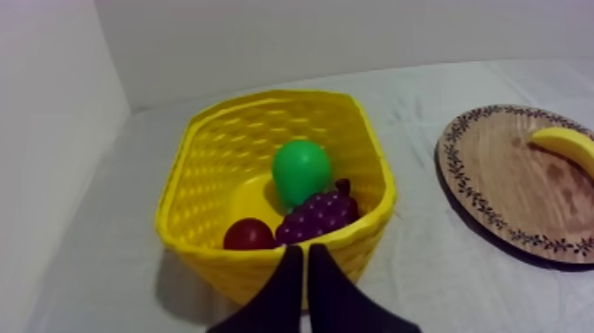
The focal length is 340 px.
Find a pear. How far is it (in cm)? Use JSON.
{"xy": [300, 170], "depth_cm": 36.5}
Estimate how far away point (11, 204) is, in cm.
31.3
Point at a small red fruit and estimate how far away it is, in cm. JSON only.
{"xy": [248, 235], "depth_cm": 30.5}
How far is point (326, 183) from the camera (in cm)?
37.7
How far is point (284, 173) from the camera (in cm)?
37.0
